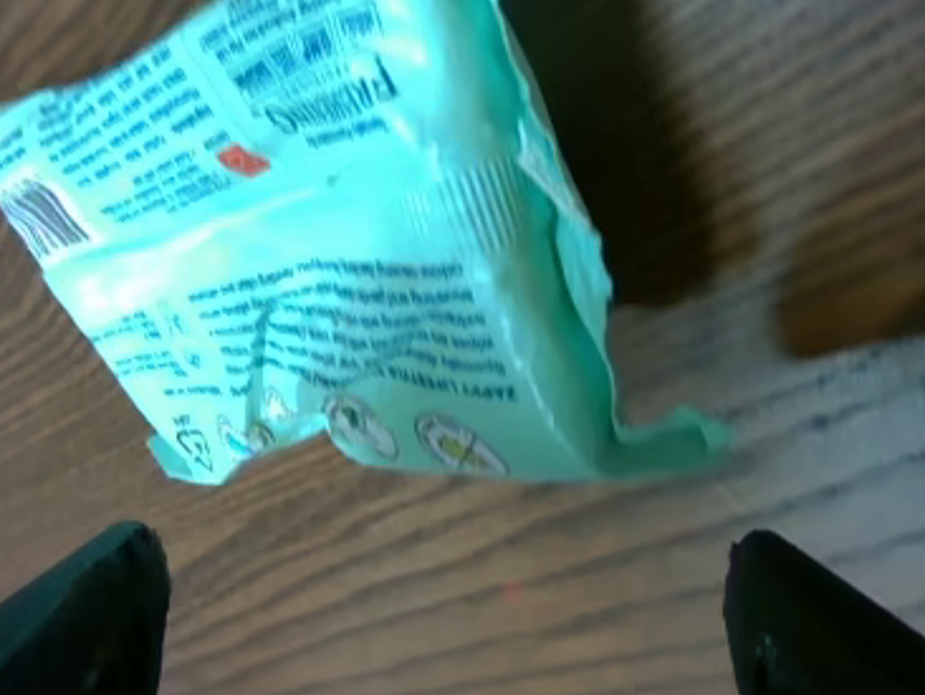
- alignment offset from the gripper's centerline to the packet at pixel 289,200 (centimeters; positive means right and up): [-2.0, +3.9]
- fingertip plane to the packet at pixel 289,200 (centimeters): 1.8
